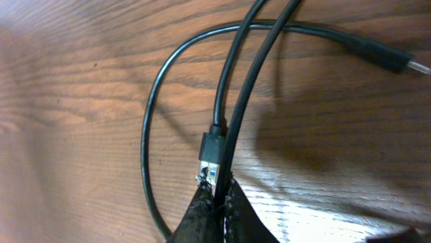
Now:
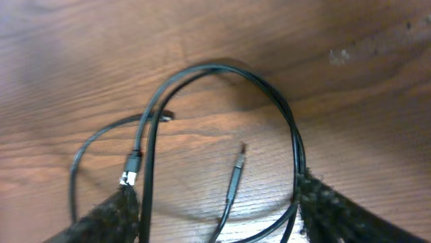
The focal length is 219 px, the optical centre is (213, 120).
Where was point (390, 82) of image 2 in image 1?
out of view
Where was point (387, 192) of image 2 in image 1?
out of view
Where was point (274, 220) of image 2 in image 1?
out of view
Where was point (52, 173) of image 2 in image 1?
[124, 110]
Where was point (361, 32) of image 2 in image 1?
out of view
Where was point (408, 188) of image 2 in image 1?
out of view
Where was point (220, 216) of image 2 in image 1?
out of view
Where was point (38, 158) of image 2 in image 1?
[107, 87]
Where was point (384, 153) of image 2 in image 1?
out of view
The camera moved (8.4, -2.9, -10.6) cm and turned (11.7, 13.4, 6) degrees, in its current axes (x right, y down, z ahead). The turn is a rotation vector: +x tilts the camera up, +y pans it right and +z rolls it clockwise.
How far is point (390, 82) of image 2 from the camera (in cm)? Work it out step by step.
Same point in image 1: out of view, so can't triangulate
Depth by eye ≈ 16.7 cm
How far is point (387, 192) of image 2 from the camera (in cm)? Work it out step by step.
Same point in image 1: out of view, so can't triangulate
Depth by eye ≈ 16.1 cm
